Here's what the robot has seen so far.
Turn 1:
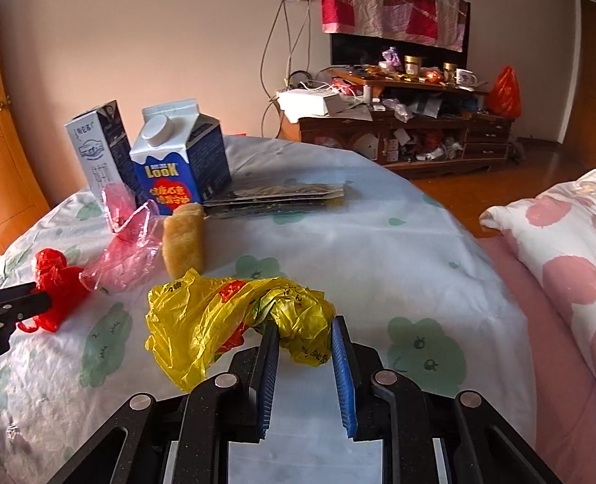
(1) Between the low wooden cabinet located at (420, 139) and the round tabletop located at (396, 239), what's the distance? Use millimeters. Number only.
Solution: 1446
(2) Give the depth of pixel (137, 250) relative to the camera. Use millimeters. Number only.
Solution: 204
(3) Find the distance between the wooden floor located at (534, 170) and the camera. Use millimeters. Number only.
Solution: 1676
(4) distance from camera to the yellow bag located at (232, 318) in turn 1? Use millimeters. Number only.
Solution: 119
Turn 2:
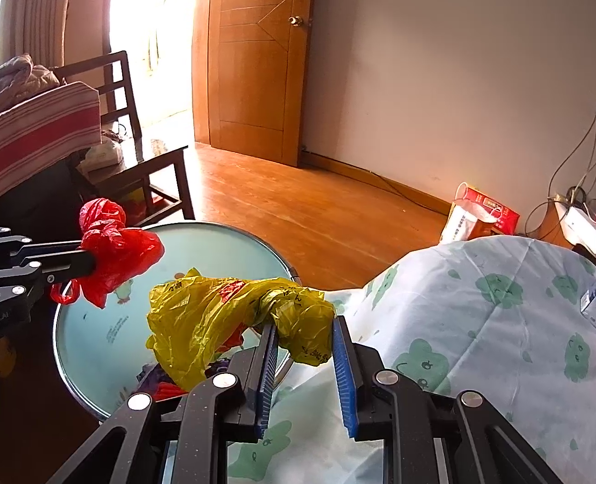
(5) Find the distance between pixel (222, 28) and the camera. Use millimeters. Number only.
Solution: 1494
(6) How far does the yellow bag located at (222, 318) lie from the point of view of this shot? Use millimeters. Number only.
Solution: 117
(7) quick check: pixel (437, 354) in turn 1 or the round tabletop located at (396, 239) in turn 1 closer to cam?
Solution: pixel (437, 354) in turn 1
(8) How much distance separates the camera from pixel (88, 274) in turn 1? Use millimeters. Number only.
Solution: 179
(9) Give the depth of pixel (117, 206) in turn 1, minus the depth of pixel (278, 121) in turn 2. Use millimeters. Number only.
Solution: -1495
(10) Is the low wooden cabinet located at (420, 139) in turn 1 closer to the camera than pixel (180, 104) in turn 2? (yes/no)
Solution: Yes.
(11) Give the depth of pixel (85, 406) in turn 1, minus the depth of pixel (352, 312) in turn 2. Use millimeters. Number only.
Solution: -347
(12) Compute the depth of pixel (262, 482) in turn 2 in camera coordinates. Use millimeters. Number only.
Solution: 127
